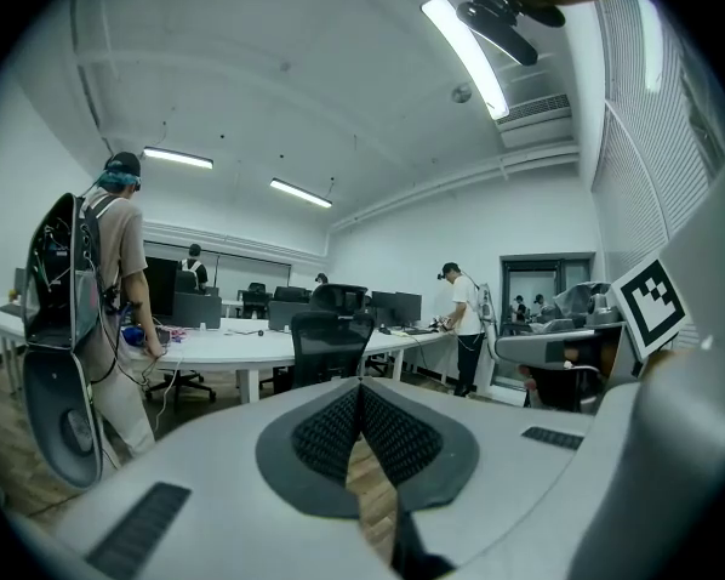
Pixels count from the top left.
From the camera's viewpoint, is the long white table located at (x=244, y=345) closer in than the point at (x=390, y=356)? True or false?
true
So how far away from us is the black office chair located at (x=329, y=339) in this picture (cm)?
98.0 centimeters
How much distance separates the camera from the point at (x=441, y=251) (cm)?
269.8 centimeters
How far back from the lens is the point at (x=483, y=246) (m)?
2.246 meters
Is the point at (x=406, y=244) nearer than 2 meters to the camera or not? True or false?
false
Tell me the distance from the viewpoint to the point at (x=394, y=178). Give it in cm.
322.1 centimeters
